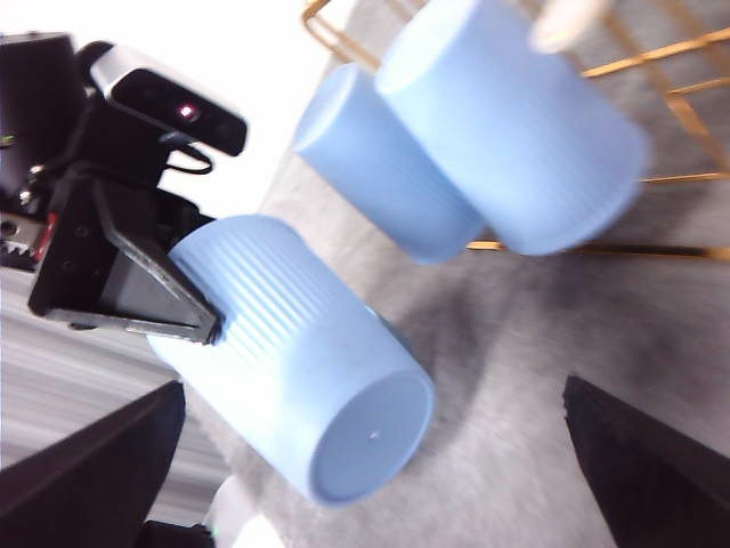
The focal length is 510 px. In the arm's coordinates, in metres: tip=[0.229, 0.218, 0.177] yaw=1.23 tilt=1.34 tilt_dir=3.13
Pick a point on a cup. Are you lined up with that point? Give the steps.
Cup: pixel (297, 343)
Where the gripper would land if it went straight down: (711, 537)
Gap right in the picture ≈ -0.071 m
Gap up in the picture ≈ 0.065 m
Picture right, in the arm's axes = (cos(yaw), sin(yaw)) = (cos(1.23), sin(1.23)) = (0.334, 0.942)
Picture up, in the arm's axes = (-sin(yaw), cos(yaw)) = (-0.942, 0.334)
Move = gap right × picture right + gap up × picture up = -0.071 × (0.334, 0.942) + 0.065 × (-0.942, 0.334) = (-0.085, -0.045) m
Target = tip + move = (0.229, 0.218) + (-0.085, -0.045) = (0.144, 0.173) m
Length of the move = √((-0.085)² + (-0.045)²) = 0.096 m
Lined up (within 0.02 m)? 0.096 ≥ 0.02, so no
